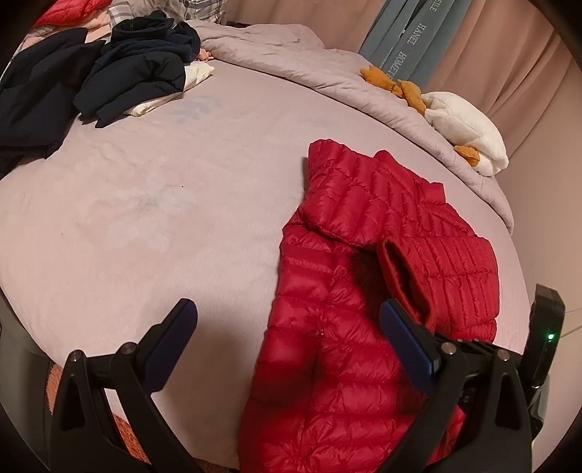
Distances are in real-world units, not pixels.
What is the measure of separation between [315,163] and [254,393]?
28.3 cm

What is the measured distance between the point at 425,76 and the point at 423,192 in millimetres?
1138

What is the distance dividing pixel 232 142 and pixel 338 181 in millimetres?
183

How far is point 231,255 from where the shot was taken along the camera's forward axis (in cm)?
22.8

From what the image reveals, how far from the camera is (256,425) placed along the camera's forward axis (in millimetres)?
136

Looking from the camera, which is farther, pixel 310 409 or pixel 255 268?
pixel 255 268

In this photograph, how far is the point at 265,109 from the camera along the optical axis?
422 mm

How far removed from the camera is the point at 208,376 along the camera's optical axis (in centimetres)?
15.9

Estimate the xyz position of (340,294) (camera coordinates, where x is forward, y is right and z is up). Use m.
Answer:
(0.217, 0.050, -0.056)

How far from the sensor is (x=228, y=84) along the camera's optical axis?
45.4 centimetres

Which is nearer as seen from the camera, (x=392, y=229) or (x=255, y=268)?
(x=255, y=268)

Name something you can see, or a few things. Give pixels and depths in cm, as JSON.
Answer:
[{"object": "rumpled grey duvet", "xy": [276, 54], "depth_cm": 55.1}]

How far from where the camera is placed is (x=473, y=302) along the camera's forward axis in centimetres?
24.3

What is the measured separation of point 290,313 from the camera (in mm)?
197

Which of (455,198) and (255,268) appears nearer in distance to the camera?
(255,268)

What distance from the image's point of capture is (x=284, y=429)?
0.137 m

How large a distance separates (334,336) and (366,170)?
23.7 centimetres

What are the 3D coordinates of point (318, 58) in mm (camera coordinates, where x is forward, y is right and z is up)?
(695, 114, 744)
